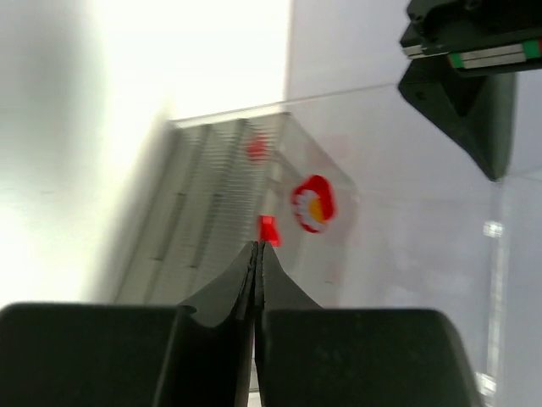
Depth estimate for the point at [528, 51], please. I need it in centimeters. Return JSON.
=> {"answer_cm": 10.4}
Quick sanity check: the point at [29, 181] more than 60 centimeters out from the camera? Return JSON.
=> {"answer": false}
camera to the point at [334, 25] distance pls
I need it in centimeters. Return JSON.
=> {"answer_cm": 54.4}
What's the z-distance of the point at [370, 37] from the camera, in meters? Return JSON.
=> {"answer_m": 0.508}
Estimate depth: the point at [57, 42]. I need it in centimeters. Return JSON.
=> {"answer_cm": 28.7}
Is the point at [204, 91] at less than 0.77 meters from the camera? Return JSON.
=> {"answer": true}
